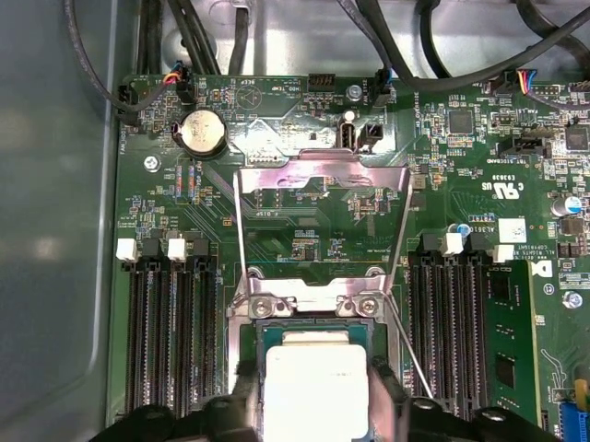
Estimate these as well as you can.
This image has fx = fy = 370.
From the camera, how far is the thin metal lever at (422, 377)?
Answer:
About 16.0 centimetres.
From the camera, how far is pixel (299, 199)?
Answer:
About 17.0 centimetres.
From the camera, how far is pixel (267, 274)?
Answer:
About 16.5 centimetres.
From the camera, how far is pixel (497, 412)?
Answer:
About 10.0 centimetres.
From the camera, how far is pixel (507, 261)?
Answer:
About 14.9 centimetres.
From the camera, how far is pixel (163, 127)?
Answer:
About 17.1 centimetres.
